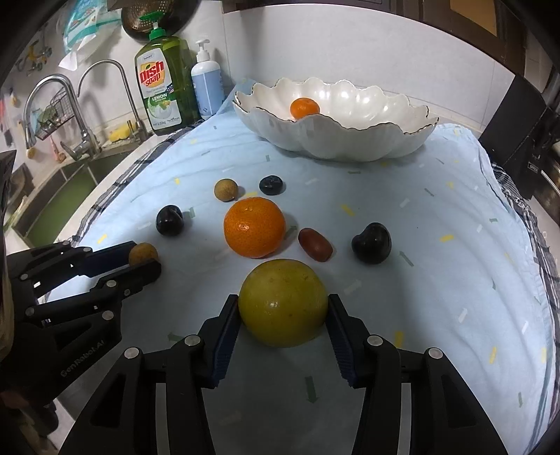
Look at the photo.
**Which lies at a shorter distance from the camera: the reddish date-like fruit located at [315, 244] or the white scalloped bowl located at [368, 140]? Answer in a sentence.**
Out of the reddish date-like fruit located at [315, 244] and the white scalloped bowl located at [368, 140], closest to the camera is the reddish date-like fruit.

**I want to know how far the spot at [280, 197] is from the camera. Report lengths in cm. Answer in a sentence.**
From the viewpoint of this photo, the spot at [280, 197] is 20.0cm away.

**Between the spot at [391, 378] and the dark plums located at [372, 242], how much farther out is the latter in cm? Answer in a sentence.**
The depth of the dark plums located at [372, 242] minus the depth of the spot at [391, 378] comes out to 8.5cm.

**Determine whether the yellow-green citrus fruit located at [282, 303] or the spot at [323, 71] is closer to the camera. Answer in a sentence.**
Looking at the yellow-green citrus fruit located at [282, 303] and the spot at [323, 71], what sits nearer the lens is the yellow-green citrus fruit located at [282, 303].

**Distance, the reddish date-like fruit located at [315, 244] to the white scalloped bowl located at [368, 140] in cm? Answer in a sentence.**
The real-world distance between the reddish date-like fruit located at [315, 244] and the white scalloped bowl located at [368, 140] is approximately 11.3cm.

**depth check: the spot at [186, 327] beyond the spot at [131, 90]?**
no

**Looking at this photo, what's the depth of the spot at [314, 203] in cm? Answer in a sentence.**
The image puts the spot at [314, 203] at a depth of 19.2cm.

